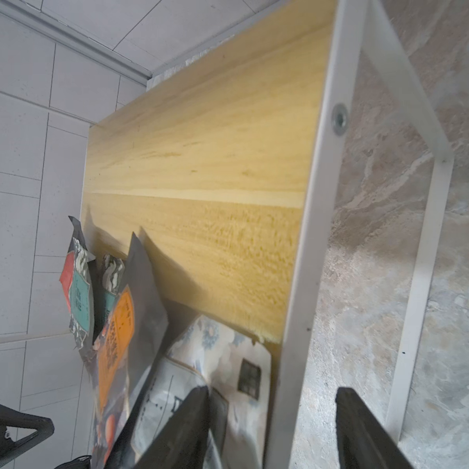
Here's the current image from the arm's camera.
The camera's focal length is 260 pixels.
How much should the claw move across and up or down to aim at the white-labelled bag seen at (199, 348)? I need it in mm. Tell me briefly. Translate 27 millimeters left and 14 millimeters up.
fingertips to the white-labelled bag seen at (199, 348), forward component along the gripper's axis only? I need it in mm. Tell me briefly. Close to 8 millimeters.
